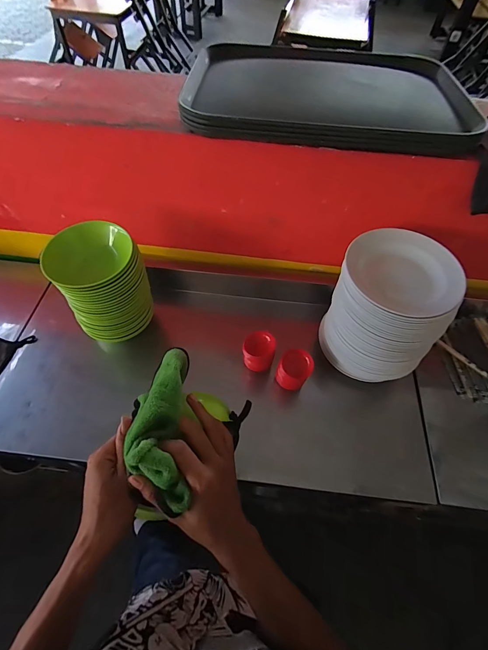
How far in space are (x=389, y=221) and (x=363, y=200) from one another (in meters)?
0.078

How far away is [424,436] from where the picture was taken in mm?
727

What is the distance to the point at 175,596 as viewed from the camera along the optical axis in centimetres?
39.8

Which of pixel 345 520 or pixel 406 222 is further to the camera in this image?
pixel 345 520

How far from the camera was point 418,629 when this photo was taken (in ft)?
3.756

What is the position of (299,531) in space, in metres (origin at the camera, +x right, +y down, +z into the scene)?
(0.239, 0.881, 1.364)

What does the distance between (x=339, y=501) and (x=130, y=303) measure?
1184 millimetres

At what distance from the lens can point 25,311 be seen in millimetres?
886

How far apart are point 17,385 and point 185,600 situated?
0.616 metres

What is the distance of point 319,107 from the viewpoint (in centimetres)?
67.1

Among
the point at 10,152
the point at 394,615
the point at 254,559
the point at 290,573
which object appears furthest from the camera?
the point at 290,573

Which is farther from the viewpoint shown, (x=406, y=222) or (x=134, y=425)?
(x=406, y=222)

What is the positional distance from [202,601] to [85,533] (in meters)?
0.205

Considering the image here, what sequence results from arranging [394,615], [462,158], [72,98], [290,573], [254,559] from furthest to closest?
[290,573] → [394,615] → [72,98] → [462,158] → [254,559]

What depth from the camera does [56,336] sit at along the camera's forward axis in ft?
2.725

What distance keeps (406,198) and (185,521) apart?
691mm

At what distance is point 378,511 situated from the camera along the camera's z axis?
125.5 cm

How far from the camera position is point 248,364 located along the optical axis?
793 mm

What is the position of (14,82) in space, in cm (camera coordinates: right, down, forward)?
(-51.1, -53.9, 71.0)

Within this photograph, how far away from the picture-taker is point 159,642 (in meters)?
0.332

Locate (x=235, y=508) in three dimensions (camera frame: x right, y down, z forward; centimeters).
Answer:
(-1.0, 20.7, 36.1)

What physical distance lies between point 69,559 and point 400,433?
2.406ft
